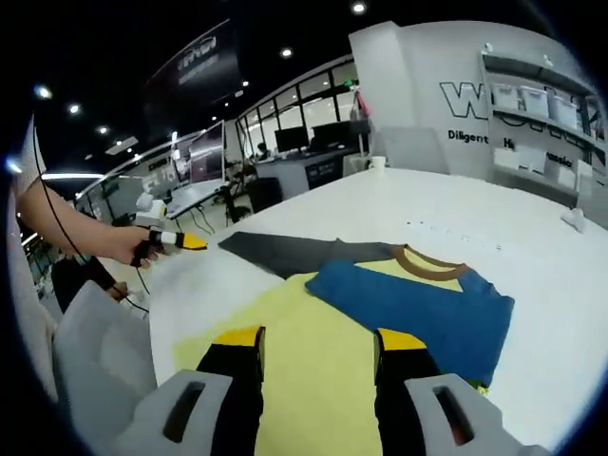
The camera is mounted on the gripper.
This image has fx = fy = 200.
Q: What's the distance from my viewpoint to the spot at [274, 166]?
Options: 534.1 cm | 252.5 cm
A: 252.5 cm
Q: What's the spatial distance between the spot at [410, 272] and the spot at [274, 166]?
Options: 254.1 cm | 152.9 cm
A: 254.1 cm
Q: Given 200 cm, is the spot at [313, 89] nearer the camera than that?
Options: No | Yes
A: No
Q: Estimate the distance between the camera and the spot at [410, 272].
Options: 14.4 cm | 30.0 cm
A: 30.0 cm
Q: What distance is the spot at [332, 85] from the camera at?
Options: 304.6 cm | 650.1 cm | 1387.8 cm | 2962.3 cm
A: 304.6 cm
